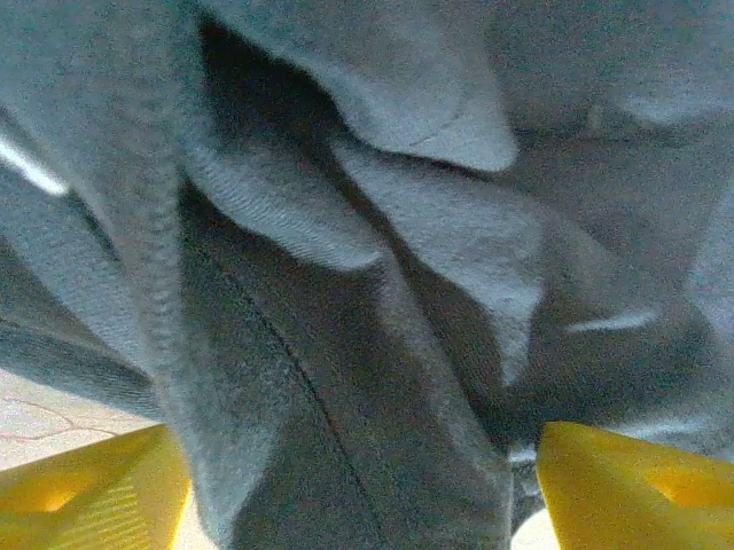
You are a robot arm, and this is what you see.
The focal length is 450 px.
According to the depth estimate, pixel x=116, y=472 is 6.9 cm from the camera.
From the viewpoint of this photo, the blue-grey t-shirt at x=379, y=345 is 8.6 cm away.
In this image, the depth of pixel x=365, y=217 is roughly 7.9 cm.
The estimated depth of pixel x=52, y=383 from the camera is 9.1 cm.
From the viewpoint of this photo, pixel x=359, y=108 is 6.5 cm away.
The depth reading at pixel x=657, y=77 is 7.9 cm.
